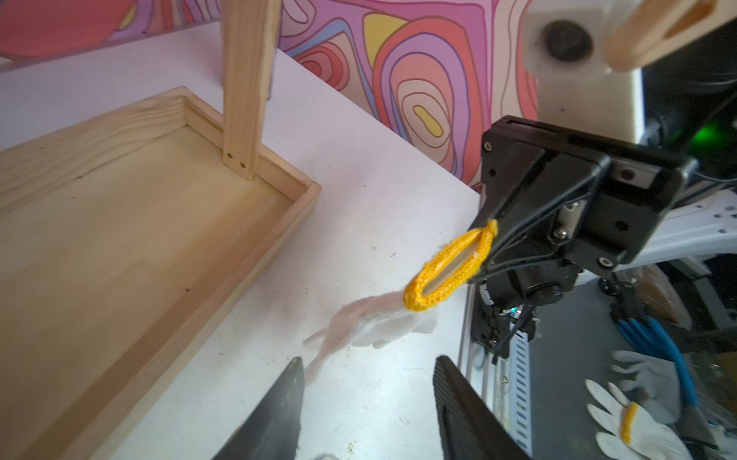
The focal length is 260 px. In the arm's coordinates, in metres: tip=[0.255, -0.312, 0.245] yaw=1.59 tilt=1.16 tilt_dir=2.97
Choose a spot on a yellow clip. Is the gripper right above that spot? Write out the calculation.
Yellow clip: pixel (482, 235)
Going straight down, the gripper lands at: (279, 411)
Gap right in the picture ≈ 0.059 m
Gap up in the picture ≈ 0.065 m
Picture right, in the arm's axes = (cos(yaw), sin(yaw)) = (cos(1.59), sin(1.59)) = (-0.019, 1.000)
Picture up, in the arm's axes = (-sin(yaw), cos(yaw)) = (-1.000, -0.019)
Move = gap right * picture right + gap up * picture up = 0.059 * (-0.019, 1.000) + 0.065 * (-1.000, -0.019) = (-0.066, 0.058) m
Target = tip + move = (0.255, -0.312) + (-0.066, 0.058) = (0.189, -0.254) m
Length of the move = sqrt((-0.066)^2 + 0.058^2) = 0.088 m
Lined up (within 0.02 m)? 0.088 >= 0.02, so no
